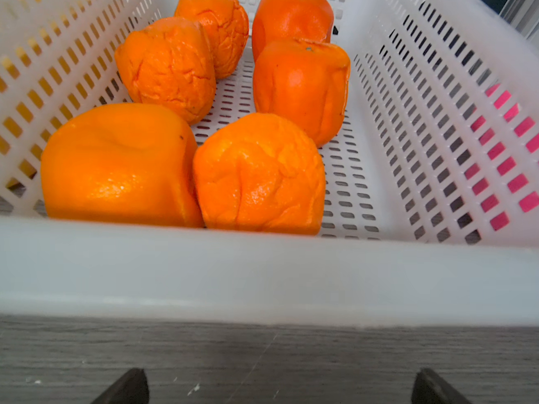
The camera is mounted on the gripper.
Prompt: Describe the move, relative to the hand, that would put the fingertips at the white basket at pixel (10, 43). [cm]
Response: To get to the white basket at pixel (10, 43): 13.3 cm to the left, 10.2 cm up and 9.1 cm forward.

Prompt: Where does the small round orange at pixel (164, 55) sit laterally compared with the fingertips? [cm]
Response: Best guess: 7.6 cm to the left.

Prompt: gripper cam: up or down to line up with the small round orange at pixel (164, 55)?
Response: Move the hand up.

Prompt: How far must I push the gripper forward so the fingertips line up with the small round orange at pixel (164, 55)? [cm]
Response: 13.2 cm in the pointing direction.

